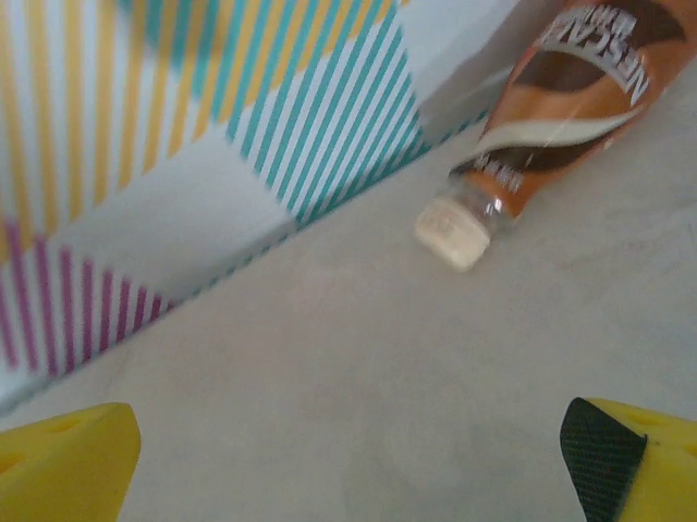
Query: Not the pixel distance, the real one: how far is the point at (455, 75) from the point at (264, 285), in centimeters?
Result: Approximately 14.7 centimeters.
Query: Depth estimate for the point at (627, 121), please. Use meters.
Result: Approximately 0.172 meters.
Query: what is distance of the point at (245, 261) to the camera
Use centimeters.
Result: Approximately 24.8 centimeters.
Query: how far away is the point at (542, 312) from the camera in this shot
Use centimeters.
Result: Approximately 18.5 centimeters.
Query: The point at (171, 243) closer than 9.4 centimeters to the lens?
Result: No.
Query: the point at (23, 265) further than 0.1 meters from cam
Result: Yes.
